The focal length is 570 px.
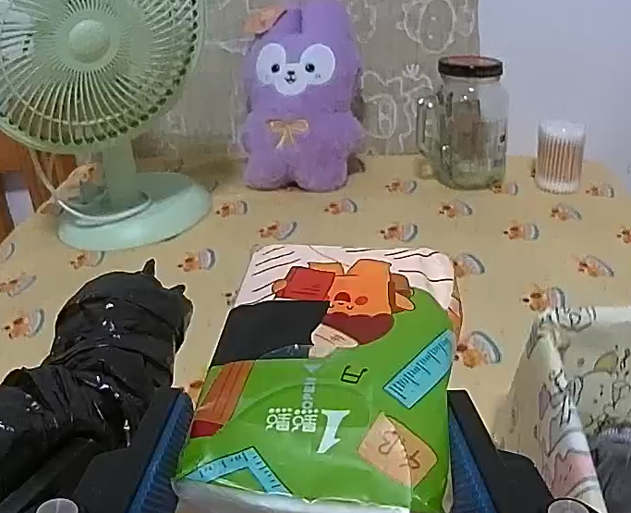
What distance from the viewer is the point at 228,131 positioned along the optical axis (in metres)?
0.741

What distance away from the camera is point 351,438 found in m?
0.103

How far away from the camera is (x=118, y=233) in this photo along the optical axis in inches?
21.80

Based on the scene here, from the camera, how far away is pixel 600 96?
674 mm

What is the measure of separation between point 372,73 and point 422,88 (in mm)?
67

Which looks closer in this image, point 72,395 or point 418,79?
point 72,395

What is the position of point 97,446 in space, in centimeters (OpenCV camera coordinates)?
(-5.3, 4.7, 12.7)

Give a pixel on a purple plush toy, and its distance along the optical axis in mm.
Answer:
[301,110], 612 mm

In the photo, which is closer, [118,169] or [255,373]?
[255,373]

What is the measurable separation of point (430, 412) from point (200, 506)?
1.92 inches

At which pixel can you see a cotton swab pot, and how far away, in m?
(558,153), 0.593 m

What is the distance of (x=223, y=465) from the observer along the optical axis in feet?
0.337

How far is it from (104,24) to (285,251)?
1.201 feet

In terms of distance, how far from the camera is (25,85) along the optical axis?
0.421 metres

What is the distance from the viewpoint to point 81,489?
8.3 centimetres

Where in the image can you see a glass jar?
[470, 124]

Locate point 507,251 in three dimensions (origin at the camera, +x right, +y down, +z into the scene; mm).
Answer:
(173, -4, 495)

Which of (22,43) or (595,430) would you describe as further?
(22,43)

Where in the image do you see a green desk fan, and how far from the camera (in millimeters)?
(83, 66), 422 millimeters

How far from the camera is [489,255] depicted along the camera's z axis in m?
0.490

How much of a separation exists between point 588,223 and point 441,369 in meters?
0.495
